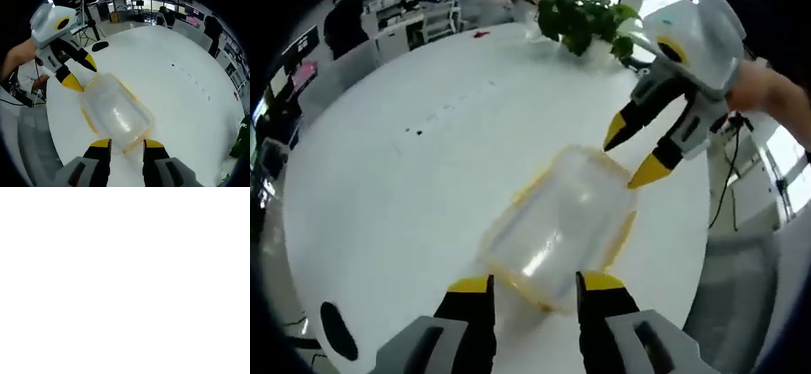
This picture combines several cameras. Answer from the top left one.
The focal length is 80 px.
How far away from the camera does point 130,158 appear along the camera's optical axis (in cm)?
17.2

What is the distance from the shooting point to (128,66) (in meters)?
0.297

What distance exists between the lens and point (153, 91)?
24.1 cm

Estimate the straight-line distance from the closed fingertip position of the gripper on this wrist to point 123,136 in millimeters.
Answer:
85

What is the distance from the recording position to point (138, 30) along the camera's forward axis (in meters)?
0.482

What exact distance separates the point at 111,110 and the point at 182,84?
0.838 ft

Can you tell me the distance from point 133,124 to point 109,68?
0.226m

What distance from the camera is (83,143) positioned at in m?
0.198

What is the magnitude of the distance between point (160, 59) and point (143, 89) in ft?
0.578

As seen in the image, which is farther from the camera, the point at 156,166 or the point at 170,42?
the point at 170,42

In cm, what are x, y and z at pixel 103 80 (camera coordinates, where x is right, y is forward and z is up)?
(-8.1, 28.2, 6.8)

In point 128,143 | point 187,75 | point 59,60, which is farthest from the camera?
point 187,75

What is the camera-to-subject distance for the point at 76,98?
0.877 ft

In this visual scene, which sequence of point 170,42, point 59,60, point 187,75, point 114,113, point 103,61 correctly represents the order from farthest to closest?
point 170,42, point 103,61, point 187,75, point 114,113, point 59,60

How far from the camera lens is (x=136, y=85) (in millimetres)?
258

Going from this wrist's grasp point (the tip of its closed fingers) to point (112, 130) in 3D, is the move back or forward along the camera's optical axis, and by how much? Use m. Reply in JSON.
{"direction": "forward", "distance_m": 0.081}

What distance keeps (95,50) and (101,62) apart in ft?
0.443

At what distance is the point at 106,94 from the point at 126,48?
264 mm

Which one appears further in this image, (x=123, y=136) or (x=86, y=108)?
(x=86, y=108)

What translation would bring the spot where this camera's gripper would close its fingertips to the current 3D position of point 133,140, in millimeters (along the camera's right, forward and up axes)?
(10, 65, -49)

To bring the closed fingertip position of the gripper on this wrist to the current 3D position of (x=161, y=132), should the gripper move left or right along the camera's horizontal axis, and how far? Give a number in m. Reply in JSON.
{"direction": "right", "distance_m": 0.084}

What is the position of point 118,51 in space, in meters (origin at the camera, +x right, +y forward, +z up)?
(-0.034, 0.349, 0.230)

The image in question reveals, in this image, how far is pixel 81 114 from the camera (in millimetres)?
238

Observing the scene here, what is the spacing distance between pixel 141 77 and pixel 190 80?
200 mm

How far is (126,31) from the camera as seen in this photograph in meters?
0.488

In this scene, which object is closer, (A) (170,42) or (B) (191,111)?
(B) (191,111)

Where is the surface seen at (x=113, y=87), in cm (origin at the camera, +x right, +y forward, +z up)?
(-4.1, 26.5, 4.0)
